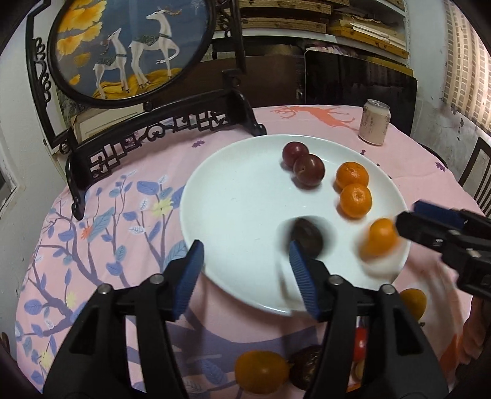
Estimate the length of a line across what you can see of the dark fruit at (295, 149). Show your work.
Real size ≈ 3.7 cm
Endpoints: (283, 161), (303, 143)
Size in the image = √((303 - 283)² + (161 - 143)²) = 27 px
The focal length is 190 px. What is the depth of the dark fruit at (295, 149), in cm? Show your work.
Distance = focal length · real size / size in the image = 190 · 3.7 / 27 = 26.0 cm
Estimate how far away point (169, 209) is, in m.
0.221
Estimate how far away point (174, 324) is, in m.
0.124
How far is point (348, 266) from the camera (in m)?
0.149
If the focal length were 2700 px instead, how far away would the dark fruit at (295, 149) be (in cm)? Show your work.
Distance = focal length · real size / size in the image = 2700 · 3.7 / 27 = 370.0 cm
